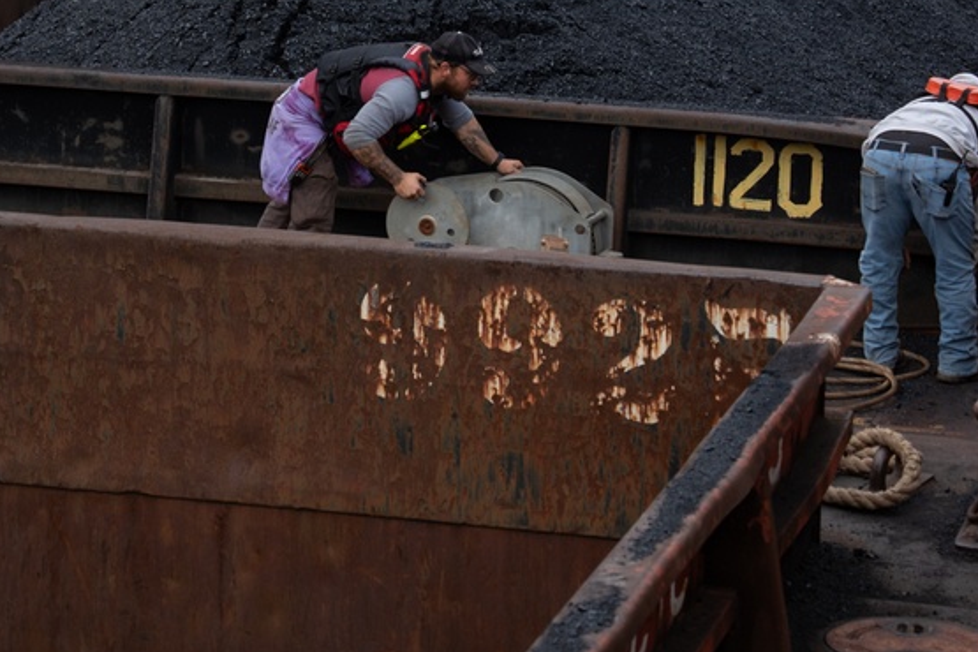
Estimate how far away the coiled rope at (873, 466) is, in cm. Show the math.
Edge pixels: (829, 485), (919, 484)
Physical size ≈ 26.0 cm
Apparent size = sqrt((919 - 829)^2 + (485 - 484)^2) = 90 px
Focal length ≈ 2580 px
Depth = focal length * physical size / apparent size = 2580 * 26.0 / 90 = 745.3 cm
